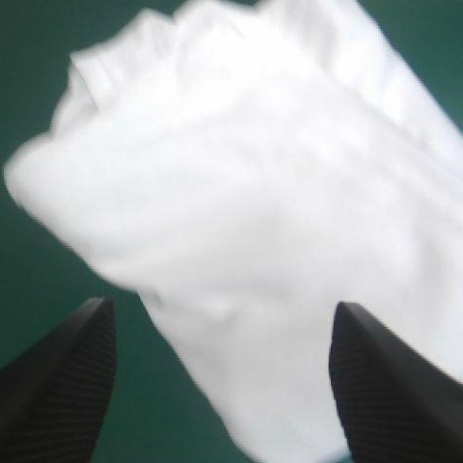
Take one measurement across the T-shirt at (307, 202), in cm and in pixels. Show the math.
Real size ~ 18.7 cm
Endpoints: (155, 325), (434, 100)
Size in pixels = sqrt((434 - 155)**2 + (325 - 100)**2) = 358 px
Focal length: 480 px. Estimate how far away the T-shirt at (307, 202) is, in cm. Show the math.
Distance = focal length * real size / size in pixels = 480 * 18.7 / 358 = 25.1 cm
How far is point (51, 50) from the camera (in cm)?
32.9
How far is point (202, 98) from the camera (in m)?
0.286
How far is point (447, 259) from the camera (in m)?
0.223
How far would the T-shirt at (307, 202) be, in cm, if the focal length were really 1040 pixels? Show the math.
Distance = focal length * real size / size in pixels = 1040 * 18.7 / 358 = 54.3 cm
